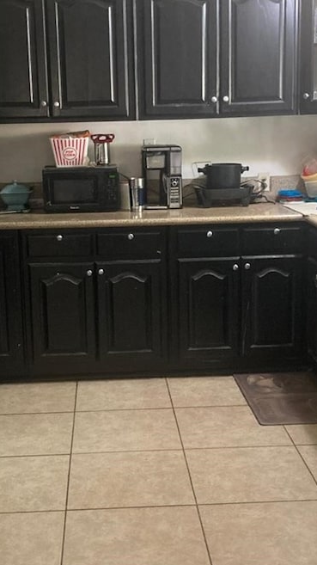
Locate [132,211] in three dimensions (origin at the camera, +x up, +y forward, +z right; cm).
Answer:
(40, 435, -14)

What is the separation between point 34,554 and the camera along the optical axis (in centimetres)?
266

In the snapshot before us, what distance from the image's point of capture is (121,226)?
4105 millimetres

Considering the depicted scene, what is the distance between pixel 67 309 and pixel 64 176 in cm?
73

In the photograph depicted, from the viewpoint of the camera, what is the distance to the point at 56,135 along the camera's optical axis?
14.6ft

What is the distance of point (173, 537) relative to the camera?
9.01 feet

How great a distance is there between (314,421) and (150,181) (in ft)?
5.43

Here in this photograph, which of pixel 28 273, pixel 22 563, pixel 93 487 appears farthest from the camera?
pixel 28 273

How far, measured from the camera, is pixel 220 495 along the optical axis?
3033mm

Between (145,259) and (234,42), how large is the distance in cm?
126

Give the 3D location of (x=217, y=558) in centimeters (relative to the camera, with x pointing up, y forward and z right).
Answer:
(-92, 262, 20)

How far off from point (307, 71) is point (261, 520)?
2.51 metres

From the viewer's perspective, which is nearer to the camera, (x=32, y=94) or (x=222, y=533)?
(x=222, y=533)

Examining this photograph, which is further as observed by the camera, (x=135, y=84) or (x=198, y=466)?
(x=135, y=84)

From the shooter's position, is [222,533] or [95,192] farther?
[95,192]

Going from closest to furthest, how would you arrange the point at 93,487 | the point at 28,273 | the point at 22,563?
the point at 22,563 → the point at 93,487 → the point at 28,273

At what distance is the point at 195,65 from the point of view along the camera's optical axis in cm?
424

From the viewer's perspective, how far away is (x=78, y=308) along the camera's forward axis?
418cm

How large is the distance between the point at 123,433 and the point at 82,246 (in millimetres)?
1047

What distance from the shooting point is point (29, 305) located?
4.15 m

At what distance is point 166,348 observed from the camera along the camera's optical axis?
168 inches

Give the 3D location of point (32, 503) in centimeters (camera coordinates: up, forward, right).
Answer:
(-85, 300, -49)

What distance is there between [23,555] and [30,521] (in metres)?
0.23
